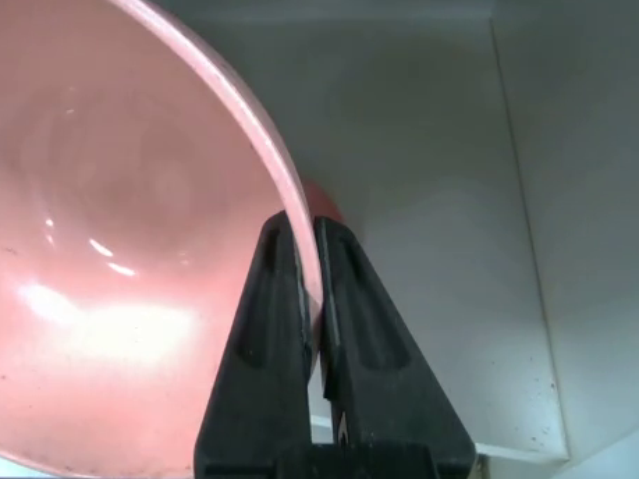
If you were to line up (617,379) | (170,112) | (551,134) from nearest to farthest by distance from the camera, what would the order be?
1. (170,112)
2. (617,379)
3. (551,134)

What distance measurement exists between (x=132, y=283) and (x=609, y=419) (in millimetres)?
236

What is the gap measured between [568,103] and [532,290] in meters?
0.136

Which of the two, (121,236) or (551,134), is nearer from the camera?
(121,236)

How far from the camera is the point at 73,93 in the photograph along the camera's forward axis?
0.443ft

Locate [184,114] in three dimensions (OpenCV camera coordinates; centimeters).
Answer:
(-3.9, -3.6, 13.0)

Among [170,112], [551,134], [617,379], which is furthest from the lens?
[551,134]

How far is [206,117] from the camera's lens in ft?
0.417

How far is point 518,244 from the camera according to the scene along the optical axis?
395 mm

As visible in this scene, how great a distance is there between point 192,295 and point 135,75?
74 millimetres

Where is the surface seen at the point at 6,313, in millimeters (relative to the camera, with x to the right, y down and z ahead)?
(-112, 27, 152)

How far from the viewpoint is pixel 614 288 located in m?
0.245

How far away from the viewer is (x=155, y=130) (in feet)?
0.453

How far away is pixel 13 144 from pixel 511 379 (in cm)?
31.4

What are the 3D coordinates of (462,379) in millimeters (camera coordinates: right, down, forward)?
(95, 94, 318)

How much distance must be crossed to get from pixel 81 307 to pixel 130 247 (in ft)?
0.099

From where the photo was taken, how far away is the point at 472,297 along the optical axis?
362mm

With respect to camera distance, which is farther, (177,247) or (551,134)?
(551,134)

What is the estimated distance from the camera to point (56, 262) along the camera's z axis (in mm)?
159

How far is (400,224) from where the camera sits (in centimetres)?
40.1

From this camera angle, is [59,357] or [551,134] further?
[551,134]

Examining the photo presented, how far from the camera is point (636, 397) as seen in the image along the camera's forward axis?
21.7 cm

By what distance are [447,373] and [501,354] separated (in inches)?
1.64
